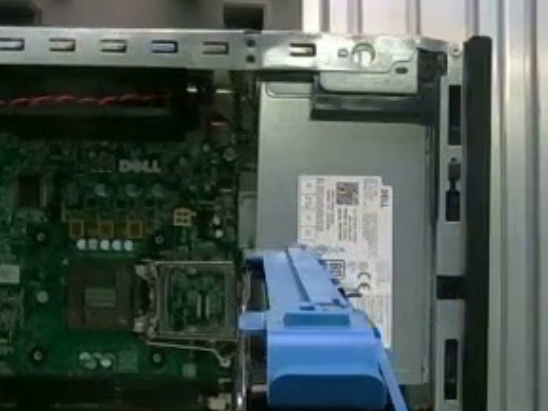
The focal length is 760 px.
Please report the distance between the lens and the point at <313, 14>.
~50.7 cm
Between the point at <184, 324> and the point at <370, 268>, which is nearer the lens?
The point at <370, 268>
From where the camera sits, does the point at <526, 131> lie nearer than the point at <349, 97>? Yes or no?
No
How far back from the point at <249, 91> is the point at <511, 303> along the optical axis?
~13.2 cm
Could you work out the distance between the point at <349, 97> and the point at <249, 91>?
~6.1 cm
